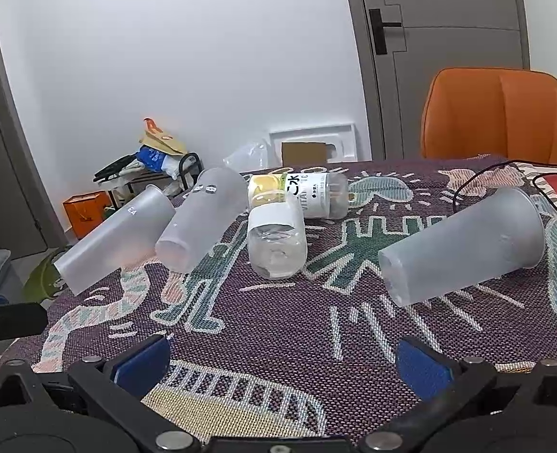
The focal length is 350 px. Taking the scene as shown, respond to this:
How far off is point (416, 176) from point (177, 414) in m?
0.471

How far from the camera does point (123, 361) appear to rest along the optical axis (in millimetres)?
95

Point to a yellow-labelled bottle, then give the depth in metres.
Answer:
(301, 195), 0.454 metres

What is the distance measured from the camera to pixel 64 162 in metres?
2.389

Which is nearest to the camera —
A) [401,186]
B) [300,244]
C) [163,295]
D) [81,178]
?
[300,244]

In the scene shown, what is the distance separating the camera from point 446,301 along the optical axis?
0.972 feet

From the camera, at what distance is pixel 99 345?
0.332 m

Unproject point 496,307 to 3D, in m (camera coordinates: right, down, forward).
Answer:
(0.197, 0.070, 0.272)

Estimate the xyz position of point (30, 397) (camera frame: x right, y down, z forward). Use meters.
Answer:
(-0.057, 0.038, 0.059)

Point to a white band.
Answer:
[276, 215]

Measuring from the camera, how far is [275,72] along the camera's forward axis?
1.762 m

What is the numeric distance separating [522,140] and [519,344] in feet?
2.382

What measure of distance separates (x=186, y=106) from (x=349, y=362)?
1994 mm

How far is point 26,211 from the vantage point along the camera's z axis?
2427 mm

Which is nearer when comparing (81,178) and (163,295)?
(163,295)

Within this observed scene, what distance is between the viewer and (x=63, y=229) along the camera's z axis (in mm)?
2593

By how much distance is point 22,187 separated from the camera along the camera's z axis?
7.650ft

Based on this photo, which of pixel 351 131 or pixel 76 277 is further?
pixel 351 131

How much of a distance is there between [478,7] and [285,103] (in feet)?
3.789
